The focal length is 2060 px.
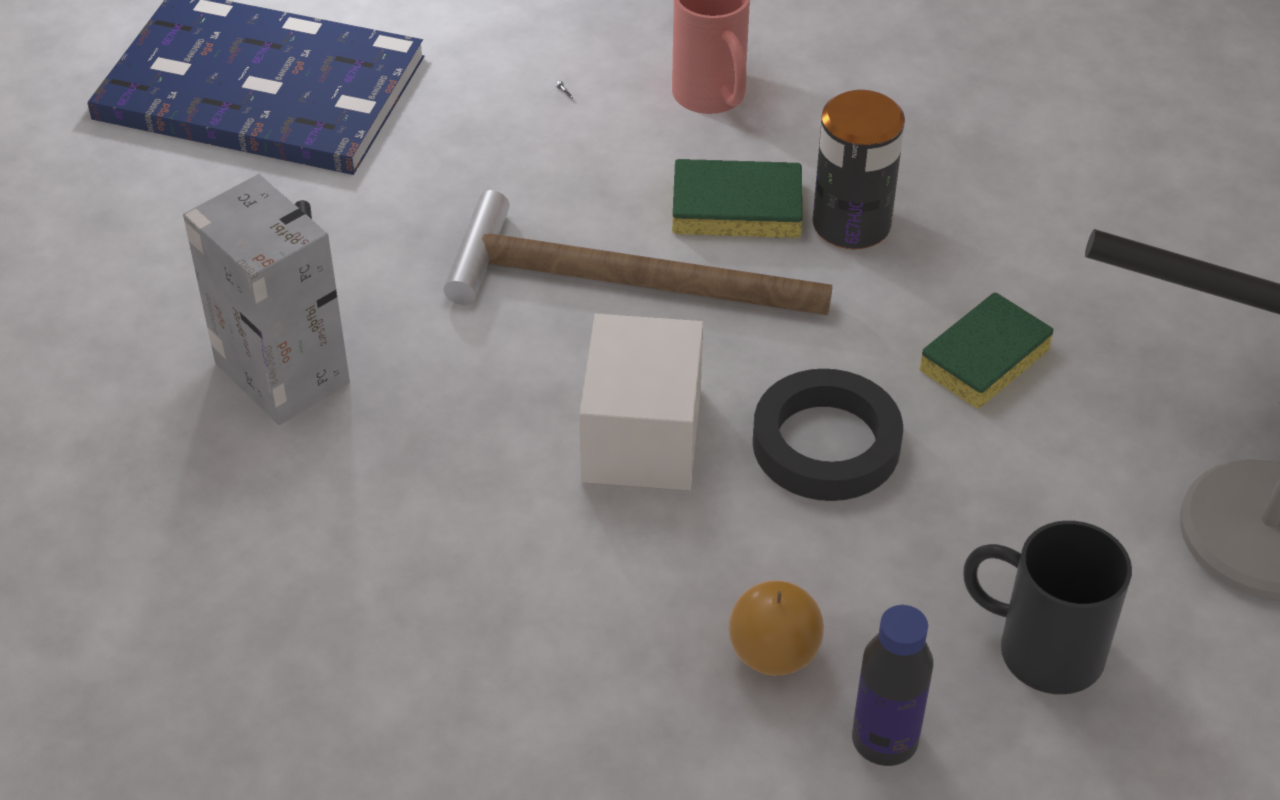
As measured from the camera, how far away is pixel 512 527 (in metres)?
1.511

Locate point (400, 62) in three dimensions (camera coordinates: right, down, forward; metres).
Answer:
(-0.214, -0.302, 1.843)

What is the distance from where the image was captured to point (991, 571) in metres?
1.486

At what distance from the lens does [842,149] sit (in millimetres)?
1632

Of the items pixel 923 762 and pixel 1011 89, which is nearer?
pixel 923 762

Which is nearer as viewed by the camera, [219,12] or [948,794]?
[948,794]

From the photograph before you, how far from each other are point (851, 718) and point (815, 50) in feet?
2.377

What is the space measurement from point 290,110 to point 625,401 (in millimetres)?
494

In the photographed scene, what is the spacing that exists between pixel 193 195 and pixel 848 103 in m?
0.559

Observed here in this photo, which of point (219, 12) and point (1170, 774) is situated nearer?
point (1170, 774)

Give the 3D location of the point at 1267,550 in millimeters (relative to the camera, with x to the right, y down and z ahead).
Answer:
(449, 108, 1477)

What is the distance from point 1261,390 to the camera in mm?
1606

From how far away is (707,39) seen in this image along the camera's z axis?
1766 mm

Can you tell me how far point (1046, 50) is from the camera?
1.889 metres

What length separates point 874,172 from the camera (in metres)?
1.645

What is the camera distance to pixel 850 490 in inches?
59.97

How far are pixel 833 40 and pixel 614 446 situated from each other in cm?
57.0
